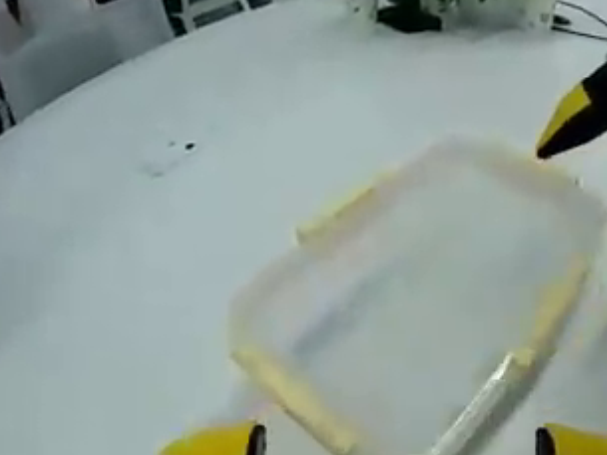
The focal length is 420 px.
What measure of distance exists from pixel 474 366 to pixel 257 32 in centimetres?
79.4

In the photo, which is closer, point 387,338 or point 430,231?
point 387,338

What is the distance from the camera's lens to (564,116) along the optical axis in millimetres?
197

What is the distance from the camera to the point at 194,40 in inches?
34.56

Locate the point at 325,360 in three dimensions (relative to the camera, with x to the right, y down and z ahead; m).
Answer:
(0.010, 0.073, 0.225)

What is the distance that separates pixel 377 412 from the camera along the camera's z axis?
7.69 inches

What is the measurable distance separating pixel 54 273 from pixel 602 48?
2.699 feet

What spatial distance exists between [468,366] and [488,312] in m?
0.04

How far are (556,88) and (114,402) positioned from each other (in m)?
0.54

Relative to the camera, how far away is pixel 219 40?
2.693 feet

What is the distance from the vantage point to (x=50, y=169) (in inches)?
20.15

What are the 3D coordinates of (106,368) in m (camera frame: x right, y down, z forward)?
(-0.136, 0.090, 0.249)

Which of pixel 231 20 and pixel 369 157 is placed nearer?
pixel 369 157

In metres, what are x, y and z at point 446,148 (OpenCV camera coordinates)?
(0.126, -0.072, 0.357)

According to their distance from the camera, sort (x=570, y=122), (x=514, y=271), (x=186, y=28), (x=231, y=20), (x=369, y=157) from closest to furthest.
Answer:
(x=570, y=122)
(x=514, y=271)
(x=369, y=157)
(x=231, y=20)
(x=186, y=28)

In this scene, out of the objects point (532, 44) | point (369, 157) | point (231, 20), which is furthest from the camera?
point (231, 20)

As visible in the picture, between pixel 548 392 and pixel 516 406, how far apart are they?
0.02 meters

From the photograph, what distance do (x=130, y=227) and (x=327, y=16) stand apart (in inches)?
26.32

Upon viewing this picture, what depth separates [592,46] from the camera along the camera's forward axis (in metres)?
0.54

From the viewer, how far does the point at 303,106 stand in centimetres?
47.5

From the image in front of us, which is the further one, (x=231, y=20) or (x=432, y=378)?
(x=231, y=20)

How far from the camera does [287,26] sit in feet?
2.63

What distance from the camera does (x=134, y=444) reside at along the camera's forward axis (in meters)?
0.20
